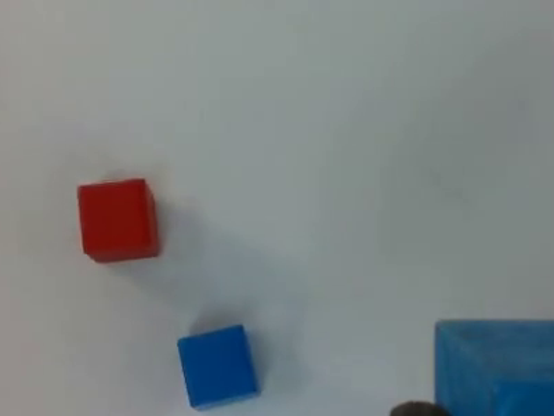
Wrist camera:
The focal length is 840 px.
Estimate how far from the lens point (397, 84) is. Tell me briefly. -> Maybe 41.1 cm.
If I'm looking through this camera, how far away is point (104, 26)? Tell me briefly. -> Roughly 41.8 cm.
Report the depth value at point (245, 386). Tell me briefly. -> 34.5 cm from the camera.
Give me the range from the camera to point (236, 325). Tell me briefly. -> 35.2 cm, roughly.
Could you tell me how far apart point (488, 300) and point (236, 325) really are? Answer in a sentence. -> I'd say 11.8 cm.
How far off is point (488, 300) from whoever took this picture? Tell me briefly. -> Roughly 38.3 cm.
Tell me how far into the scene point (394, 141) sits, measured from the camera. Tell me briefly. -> Estimated at 40.3 cm.
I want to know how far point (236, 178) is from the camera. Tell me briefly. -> Around 39.8 cm.
